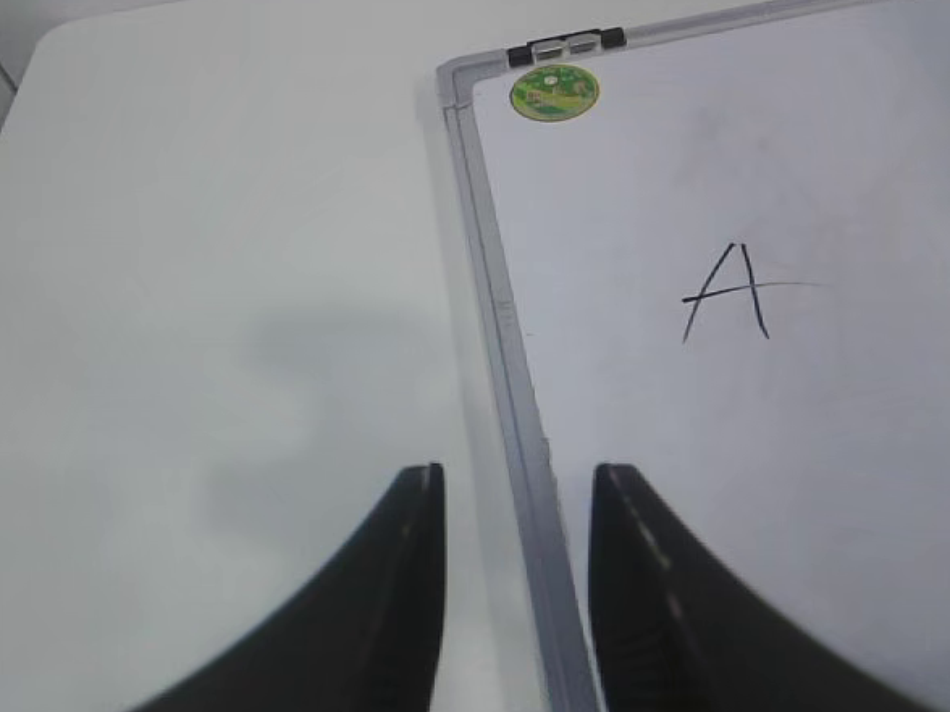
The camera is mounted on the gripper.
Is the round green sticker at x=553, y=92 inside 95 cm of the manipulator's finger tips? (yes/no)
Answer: Yes.
